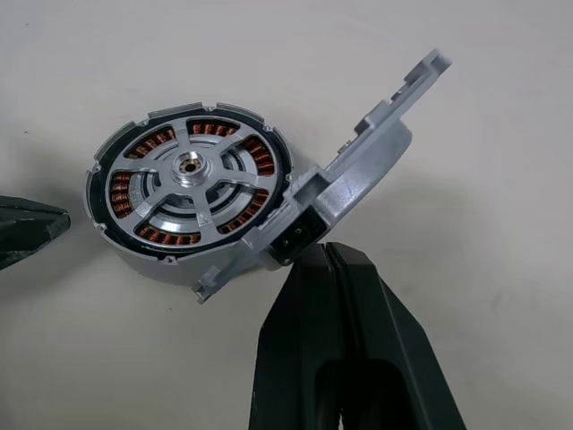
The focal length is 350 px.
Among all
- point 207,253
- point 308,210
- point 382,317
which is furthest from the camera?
point 207,253

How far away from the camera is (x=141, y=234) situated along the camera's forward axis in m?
0.153

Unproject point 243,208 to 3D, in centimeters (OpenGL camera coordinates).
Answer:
(-1.7, 0.3, -15.9)

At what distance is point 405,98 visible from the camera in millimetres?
85

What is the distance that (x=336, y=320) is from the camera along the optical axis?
0.216 feet

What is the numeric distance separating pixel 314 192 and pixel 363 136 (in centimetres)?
1.8

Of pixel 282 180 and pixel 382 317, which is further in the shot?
pixel 282 180

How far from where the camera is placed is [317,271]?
3.00 inches

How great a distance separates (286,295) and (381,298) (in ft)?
0.062

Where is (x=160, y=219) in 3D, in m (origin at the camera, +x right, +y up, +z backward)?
(-0.055, -0.002, -0.159)

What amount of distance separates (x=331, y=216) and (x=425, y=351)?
3.9 centimetres

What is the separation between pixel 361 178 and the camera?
0.092m

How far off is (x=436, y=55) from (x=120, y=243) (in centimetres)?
13.7

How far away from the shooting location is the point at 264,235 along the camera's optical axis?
87 millimetres

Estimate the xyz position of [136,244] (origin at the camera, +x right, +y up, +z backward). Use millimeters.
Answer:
(-62, -12, -151)

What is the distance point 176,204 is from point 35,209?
0.066 meters

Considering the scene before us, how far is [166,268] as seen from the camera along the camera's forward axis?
6.42 inches

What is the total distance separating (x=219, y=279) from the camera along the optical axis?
0.287 ft

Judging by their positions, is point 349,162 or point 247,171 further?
point 247,171

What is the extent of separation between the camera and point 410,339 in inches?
2.48

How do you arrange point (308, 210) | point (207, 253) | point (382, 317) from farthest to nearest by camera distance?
point (207, 253)
point (308, 210)
point (382, 317)

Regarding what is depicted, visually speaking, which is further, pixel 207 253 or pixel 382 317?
pixel 207 253

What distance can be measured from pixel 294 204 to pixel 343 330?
0.113ft
